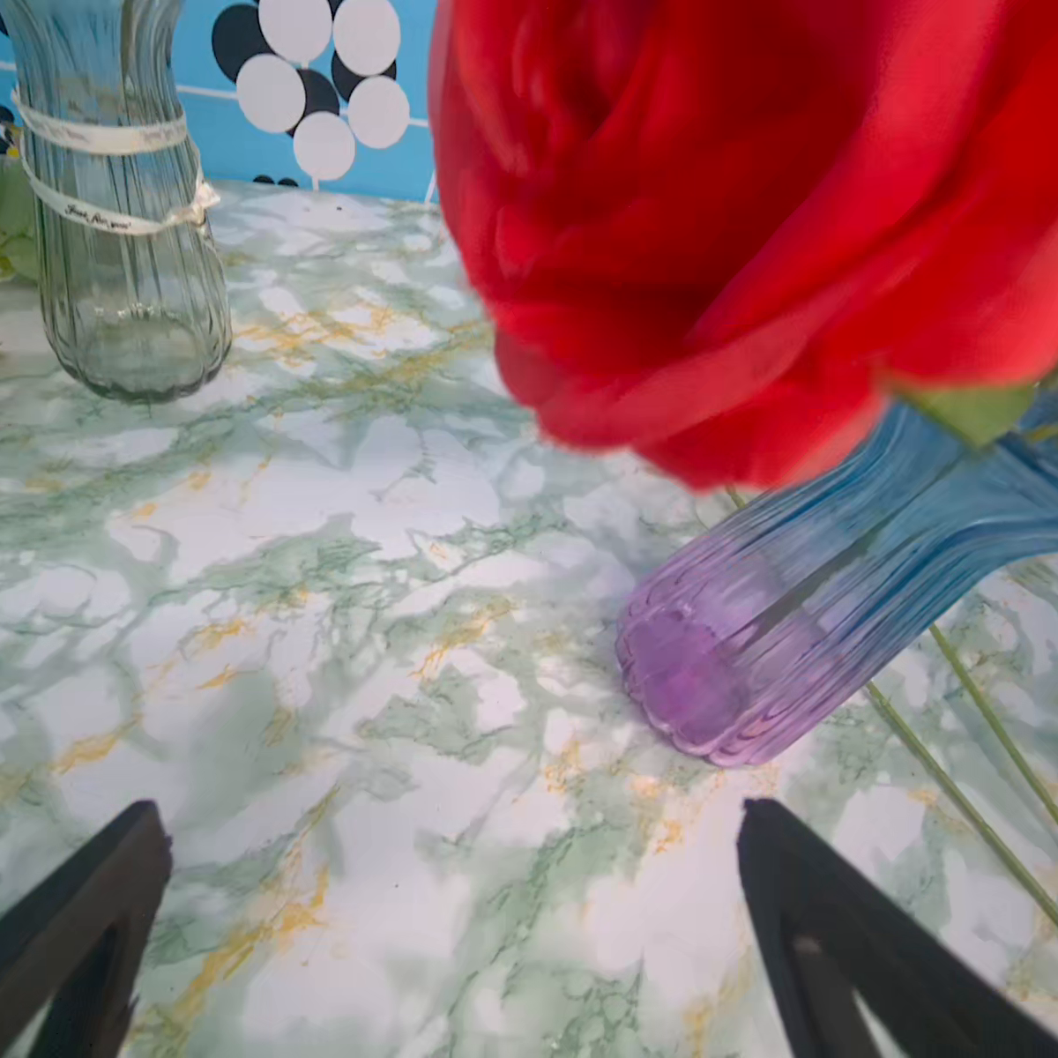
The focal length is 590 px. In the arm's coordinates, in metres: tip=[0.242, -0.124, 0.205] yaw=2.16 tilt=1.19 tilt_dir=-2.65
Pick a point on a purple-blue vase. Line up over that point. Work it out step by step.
Purple-blue vase: at (759, 631)
Spot straight below the gripper: (320, 955)
Offset right in the picture ≈ 0.173 m
Offset up in the picture ≈ 0.108 m
Picture right, in the arm's axes = (cos(yaw), sin(yaw)) = (cos(2.16), sin(2.16)) = (-0.556, 0.831)
Picture up, in the arm's axes = (-sin(yaw), cos(yaw)) = (-0.831, -0.556)
Move = offset right · picture right + offset up · picture up = 0.173 · (-0.556, 0.831) + 0.108 · (-0.831, -0.556) = (-0.186, 0.084) m
Goal = tip + move = (0.242, -0.124) + (-0.186, 0.084) = (0.056, -0.040) m
Length of the move = √((-0.186)² + 0.084²) = 0.204 m
Lined up to begin with (within 0.02 m)? 0.204 ≥ 0.02, so no
